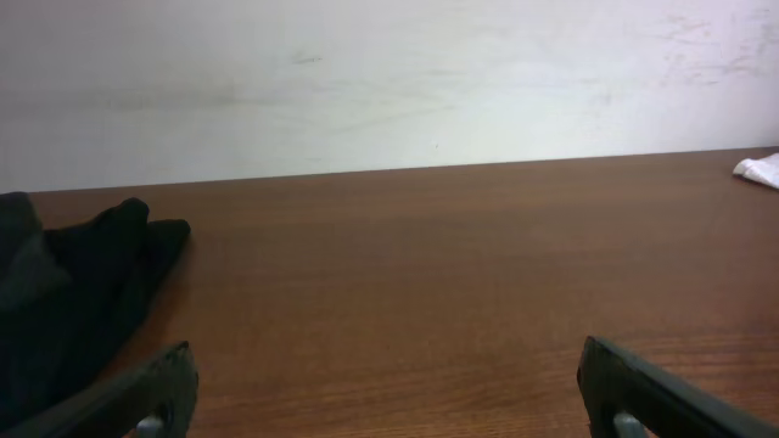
find the forward offset of the cloth at x=68, y=326 from the fingertips along the gripper's axis
Give it in mm. No need to be exact. 146 millimetres
Check: the cloth at x=68, y=326 lies to the left of the end effector? Yes
